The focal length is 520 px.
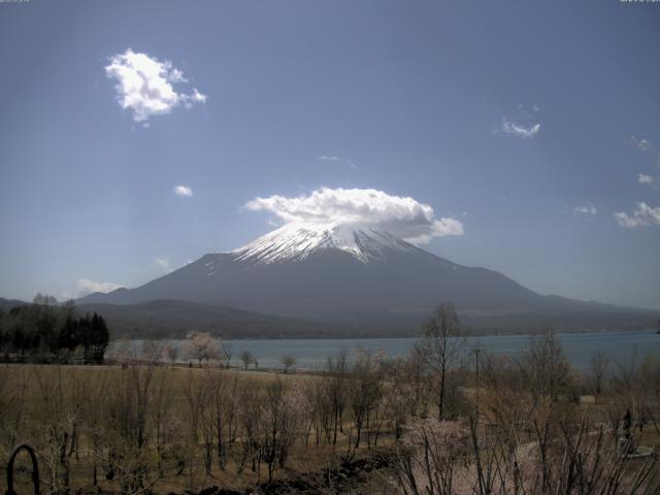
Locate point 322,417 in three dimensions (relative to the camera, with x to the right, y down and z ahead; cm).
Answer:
(-50, 1087, 3356)

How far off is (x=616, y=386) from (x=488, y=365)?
11159 millimetres

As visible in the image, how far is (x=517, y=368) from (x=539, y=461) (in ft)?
132

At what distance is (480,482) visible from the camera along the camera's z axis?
6289mm

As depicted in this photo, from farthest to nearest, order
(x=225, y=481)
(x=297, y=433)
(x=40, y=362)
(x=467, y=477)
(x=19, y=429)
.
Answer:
(x=40, y=362)
(x=297, y=433)
(x=225, y=481)
(x=19, y=429)
(x=467, y=477)

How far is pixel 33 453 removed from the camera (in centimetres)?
657

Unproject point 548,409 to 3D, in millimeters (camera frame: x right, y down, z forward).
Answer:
(7334, 5461, 17609)

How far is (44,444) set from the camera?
765 inches

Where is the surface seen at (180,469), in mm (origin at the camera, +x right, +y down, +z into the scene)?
(-7144, 10655, 25109)

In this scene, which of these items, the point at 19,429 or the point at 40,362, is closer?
the point at 19,429

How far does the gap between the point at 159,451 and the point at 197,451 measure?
199 cm

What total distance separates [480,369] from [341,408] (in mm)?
17034

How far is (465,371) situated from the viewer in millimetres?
41875

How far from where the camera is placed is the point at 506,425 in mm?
9281

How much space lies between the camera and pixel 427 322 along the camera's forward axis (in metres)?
39.8

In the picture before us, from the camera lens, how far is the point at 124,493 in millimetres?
20109

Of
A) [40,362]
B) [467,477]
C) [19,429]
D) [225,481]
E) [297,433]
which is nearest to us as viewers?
[467,477]

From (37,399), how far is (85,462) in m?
4.25

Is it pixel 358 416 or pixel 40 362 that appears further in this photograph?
pixel 40 362

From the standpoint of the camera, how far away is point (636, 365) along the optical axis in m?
67.5

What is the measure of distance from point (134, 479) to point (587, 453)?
1989cm

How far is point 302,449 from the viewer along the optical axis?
101 feet

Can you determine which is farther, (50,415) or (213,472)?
(213,472)
